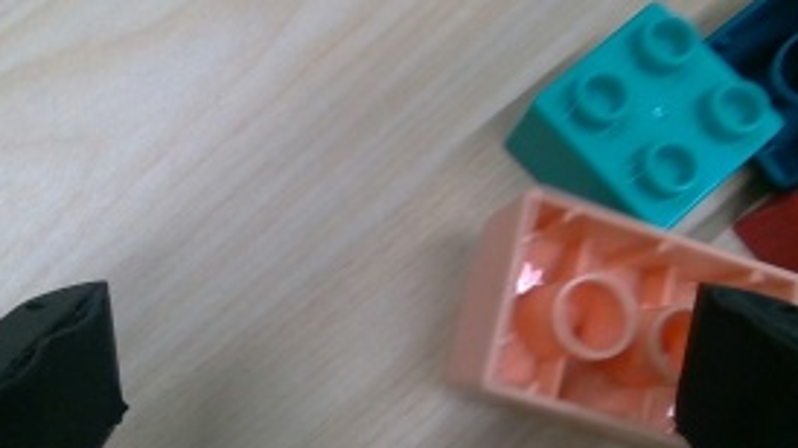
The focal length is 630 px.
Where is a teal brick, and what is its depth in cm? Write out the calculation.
Pixel: (642, 126)
Edge pixels: (578, 64), (706, 192)
Span in the image = √((706 - 578)² + (192 - 64)²) = 181 px
Actual span ≈ 3.1 cm
Distance = focal length · actual span / span in the image = 630 · 3.1 / 181 = 10.8 cm
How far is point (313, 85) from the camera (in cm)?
12.9
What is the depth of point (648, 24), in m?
0.108
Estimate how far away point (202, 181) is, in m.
0.124
